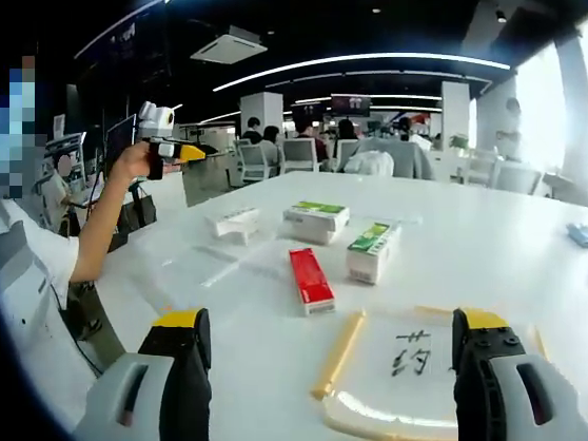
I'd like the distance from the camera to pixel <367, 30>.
2442 millimeters.
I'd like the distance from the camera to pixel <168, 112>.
378 millimeters.
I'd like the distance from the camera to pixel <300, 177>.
1139 millimeters.
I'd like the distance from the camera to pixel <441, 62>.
3241 millimeters.
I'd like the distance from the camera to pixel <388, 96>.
4842 millimeters.
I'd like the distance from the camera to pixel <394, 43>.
2750 millimeters.
